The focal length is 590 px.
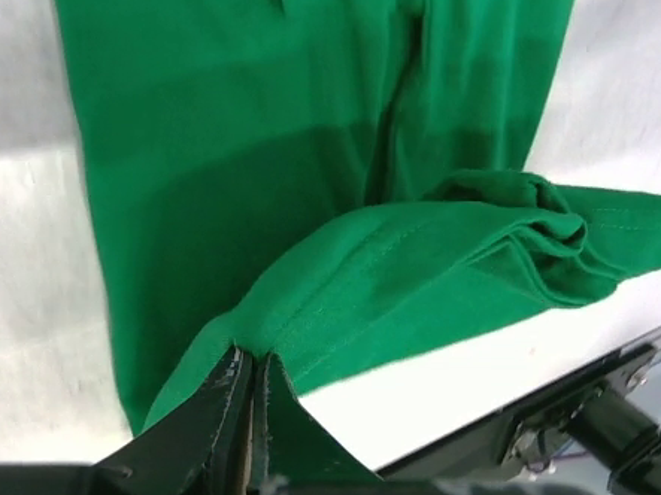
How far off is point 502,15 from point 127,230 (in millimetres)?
175

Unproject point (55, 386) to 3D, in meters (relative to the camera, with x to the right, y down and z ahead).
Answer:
(-0.111, 0.056, 0.224)

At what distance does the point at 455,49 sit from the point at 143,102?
0.431ft

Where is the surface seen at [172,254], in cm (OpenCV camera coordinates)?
(-6.1, 0.3, 22.1)

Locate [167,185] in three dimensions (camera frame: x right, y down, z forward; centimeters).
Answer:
(-5.8, -2.2, 20.7)

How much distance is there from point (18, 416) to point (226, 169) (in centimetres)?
13.1

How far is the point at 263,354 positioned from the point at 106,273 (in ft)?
0.33

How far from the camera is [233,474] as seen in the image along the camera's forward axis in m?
0.08

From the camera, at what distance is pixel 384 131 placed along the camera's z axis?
25.6 cm

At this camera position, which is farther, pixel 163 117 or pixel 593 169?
pixel 593 169

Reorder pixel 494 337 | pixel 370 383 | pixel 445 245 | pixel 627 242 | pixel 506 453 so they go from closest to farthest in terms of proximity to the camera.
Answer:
pixel 445 245, pixel 627 242, pixel 370 383, pixel 494 337, pixel 506 453

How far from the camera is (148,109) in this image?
19.0 cm

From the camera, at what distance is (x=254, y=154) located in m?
0.22

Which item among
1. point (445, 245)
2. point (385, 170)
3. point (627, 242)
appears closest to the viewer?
point (445, 245)

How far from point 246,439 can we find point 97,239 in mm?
129

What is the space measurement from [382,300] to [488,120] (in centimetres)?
12.9

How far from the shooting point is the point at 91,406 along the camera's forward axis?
0.24m

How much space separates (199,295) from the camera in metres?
0.24

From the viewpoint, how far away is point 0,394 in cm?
21.1

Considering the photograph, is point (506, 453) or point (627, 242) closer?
point (627, 242)

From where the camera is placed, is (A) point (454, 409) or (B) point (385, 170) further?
(A) point (454, 409)

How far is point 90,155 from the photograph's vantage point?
186mm

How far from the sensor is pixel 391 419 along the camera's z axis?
397 millimetres
